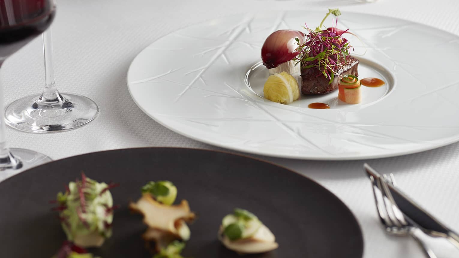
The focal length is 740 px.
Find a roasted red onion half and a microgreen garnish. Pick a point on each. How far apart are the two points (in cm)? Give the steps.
Roasted red onion half: pixel (281, 47), depth ≈ 69.9 cm
Microgreen garnish: pixel (324, 47), depth ≈ 70.8 cm
Difference in the image plane ≈ 4.2 cm
Depth difference = 70.8 - 69.9 = 0.9 cm
Straight-line distance = √(difference in the image plane² + depth difference²) = √(4.2² + 0.9²) = 4.3 cm
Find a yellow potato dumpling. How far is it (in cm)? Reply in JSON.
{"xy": [281, 88], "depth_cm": 64.6}
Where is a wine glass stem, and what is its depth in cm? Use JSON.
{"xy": [49, 75], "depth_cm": 61.4}
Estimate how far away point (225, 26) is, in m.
0.801
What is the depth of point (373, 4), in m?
0.934
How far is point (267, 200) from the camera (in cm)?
48.4
